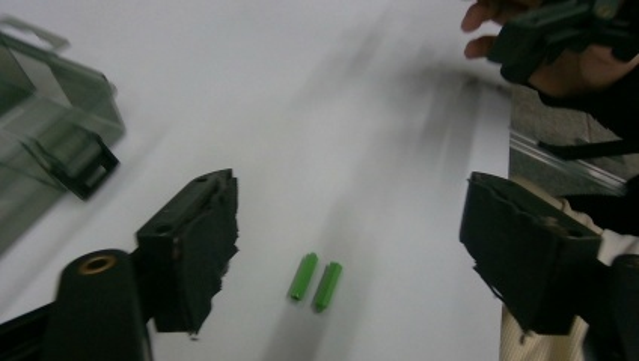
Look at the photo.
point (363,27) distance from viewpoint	12.0 in.
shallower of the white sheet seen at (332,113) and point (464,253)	Point (464,253).
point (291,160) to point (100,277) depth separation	5.9 in.
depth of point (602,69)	8.7 in.
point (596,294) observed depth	2.5 in.
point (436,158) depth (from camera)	9.2 in.
